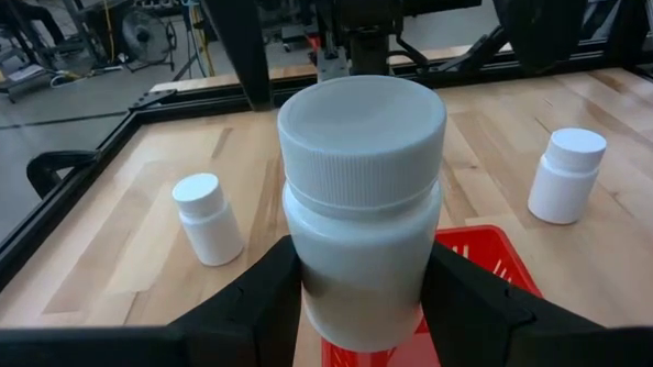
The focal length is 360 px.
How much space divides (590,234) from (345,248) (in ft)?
0.952

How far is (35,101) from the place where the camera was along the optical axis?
3160 mm

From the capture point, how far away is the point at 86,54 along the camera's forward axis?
3601 millimetres

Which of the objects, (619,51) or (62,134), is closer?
(619,51)

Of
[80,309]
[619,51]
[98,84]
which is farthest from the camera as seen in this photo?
[98,84]

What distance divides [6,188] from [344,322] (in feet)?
8.892

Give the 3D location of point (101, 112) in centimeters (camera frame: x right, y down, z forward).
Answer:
(-178.1, -56.1, 281.8)

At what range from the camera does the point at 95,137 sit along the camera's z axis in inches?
97.44

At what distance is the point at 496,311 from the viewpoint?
0.209 ft

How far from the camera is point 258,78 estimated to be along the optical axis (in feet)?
0.335

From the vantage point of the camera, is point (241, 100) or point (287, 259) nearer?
point (287, 259)

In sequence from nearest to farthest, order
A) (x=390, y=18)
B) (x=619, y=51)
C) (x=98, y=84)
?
1. (x=390, y=18)
2. (x=619, y=51)
3. (x=98, y=84)

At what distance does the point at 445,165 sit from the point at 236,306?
1.127 feet

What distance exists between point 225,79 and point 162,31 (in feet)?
10.813

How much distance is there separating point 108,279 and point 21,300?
70 mm

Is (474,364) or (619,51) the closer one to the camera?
(474,364)

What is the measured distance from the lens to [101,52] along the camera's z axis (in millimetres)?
3381

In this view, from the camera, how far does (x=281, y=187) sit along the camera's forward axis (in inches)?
14.88

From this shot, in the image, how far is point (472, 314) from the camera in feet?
0.236

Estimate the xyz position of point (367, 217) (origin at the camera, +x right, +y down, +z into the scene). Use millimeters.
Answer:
(8, 7, 70)

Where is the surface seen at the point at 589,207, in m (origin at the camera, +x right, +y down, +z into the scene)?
(0.226, 0.020, 0.301)

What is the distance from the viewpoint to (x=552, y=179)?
273 mm

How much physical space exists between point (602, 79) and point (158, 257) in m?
0.601
